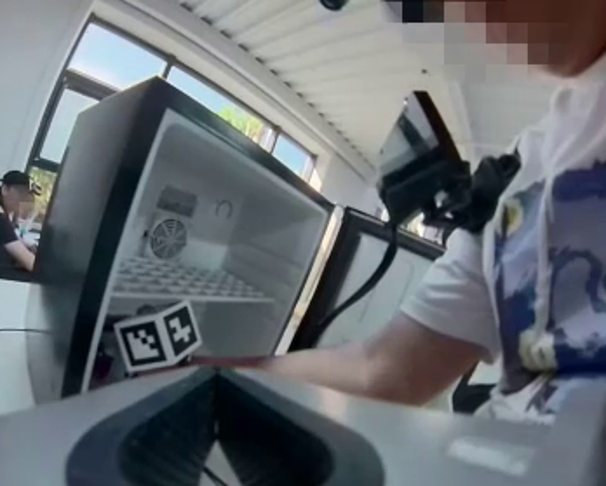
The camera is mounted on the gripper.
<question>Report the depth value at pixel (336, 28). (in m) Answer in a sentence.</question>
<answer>The z-distance from the camera to pixel (336, 28) is 1.81 m.</answer>
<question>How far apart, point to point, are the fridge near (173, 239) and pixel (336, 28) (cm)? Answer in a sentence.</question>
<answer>The direct distance between the fridge near (173, 239) and pixel (336, 28) works out to 223 cm.</answer>
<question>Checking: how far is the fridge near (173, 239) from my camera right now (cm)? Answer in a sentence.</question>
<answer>The fridge near (173, 239) has a depth from the camera of 45 cm.</answer>
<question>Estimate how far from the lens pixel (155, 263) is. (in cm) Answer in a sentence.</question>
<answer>Pixel (155, 263) appears at a camera distance of 40 cm.</answer>
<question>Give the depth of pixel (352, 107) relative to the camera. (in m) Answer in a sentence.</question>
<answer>Pixel (352, 107) lies at roughly 2.96 m from the camera.</answer>
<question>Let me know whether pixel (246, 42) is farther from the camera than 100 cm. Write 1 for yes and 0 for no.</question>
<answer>1</answer>
